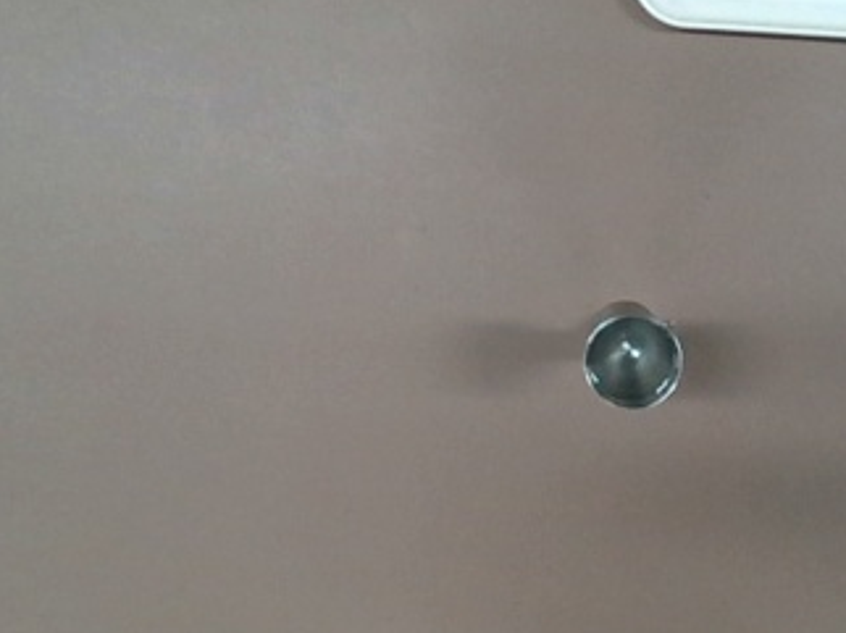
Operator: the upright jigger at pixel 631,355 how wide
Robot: ~5.7 centimetres.
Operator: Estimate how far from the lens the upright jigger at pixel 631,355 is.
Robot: ~58.5 centimetres.
